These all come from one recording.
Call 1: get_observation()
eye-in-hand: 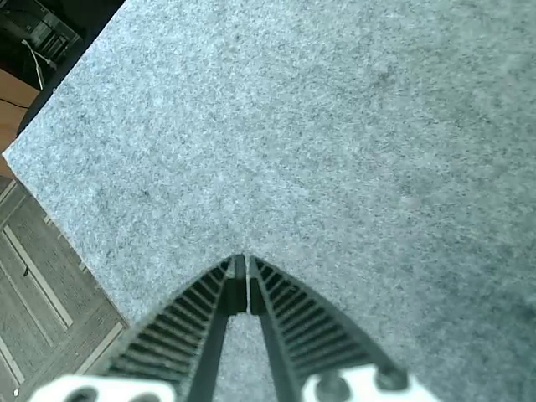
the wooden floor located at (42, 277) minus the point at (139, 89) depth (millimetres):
808
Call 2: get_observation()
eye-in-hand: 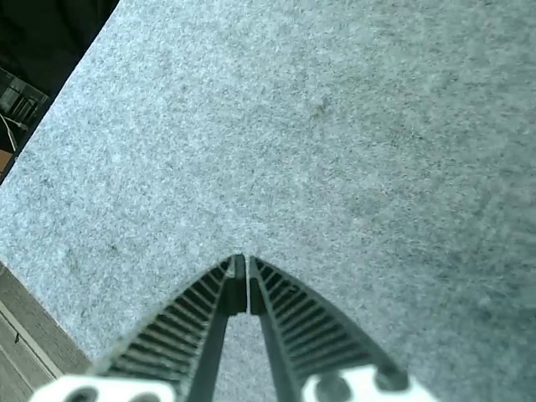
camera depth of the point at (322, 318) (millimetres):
96
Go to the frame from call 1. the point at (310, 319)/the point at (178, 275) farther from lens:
point at (178, 275)
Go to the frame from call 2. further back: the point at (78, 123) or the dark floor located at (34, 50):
dark floor located at (34, 50)
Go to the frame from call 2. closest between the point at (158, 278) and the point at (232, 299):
point at (232, 299)
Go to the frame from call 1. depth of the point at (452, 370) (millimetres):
208
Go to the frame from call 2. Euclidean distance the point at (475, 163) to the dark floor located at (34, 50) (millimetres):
760
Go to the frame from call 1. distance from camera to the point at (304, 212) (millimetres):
256
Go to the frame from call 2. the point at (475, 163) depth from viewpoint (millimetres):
231
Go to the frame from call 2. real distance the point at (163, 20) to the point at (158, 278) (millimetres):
235
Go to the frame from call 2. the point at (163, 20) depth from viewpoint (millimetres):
351
